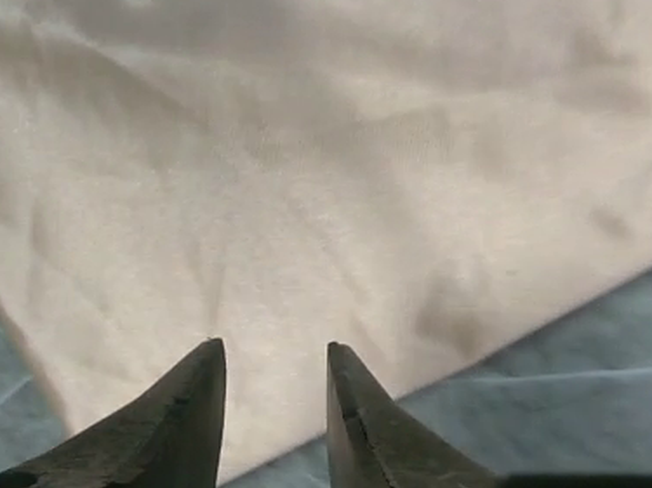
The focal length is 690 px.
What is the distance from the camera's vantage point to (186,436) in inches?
4.04

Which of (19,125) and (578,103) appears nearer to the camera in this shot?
(578,103)

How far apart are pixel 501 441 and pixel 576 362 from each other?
36 mm

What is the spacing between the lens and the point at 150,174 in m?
0.239

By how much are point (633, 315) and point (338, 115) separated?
113mm

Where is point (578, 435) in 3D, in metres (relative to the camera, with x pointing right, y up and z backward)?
(0.082, -0.062, -0.222)

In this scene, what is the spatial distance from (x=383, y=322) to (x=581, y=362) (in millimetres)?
64

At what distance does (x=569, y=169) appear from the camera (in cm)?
21.5

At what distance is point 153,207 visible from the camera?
24.0cm

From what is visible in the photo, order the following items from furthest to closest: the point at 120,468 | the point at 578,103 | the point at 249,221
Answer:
the point at 249,221 > the point at 578,103 > the point at 120,468

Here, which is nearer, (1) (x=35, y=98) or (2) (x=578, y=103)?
(2) (x=578, y=103)

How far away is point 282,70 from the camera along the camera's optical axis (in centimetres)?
22.8

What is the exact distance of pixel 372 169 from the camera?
0.742ft

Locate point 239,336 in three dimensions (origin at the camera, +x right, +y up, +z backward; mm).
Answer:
(-31, -33, -240)

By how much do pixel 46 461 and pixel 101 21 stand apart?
19.2 centimetres

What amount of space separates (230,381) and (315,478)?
4.6 centimetres

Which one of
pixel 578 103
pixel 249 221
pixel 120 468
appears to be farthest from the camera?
pixel 249 221

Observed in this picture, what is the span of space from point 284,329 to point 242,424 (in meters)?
0.040

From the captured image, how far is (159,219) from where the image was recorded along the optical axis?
0.240 m

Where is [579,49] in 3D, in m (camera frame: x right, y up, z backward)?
(0.076, 0.058, -0.211)

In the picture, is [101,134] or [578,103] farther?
[101,134]

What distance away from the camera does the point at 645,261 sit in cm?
21.3

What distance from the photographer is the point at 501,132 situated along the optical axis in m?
0.217
